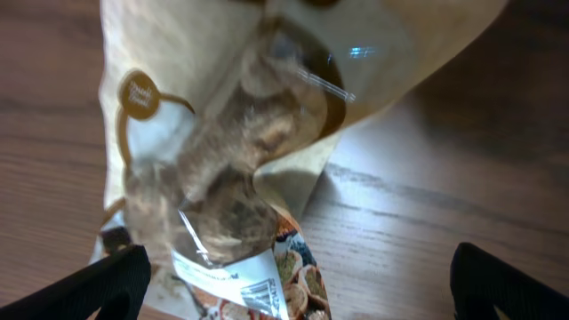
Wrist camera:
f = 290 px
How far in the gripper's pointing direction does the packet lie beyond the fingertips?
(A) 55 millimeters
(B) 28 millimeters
B
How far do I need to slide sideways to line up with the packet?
Left: 15 millimeters
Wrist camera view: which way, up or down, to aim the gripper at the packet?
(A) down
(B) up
B
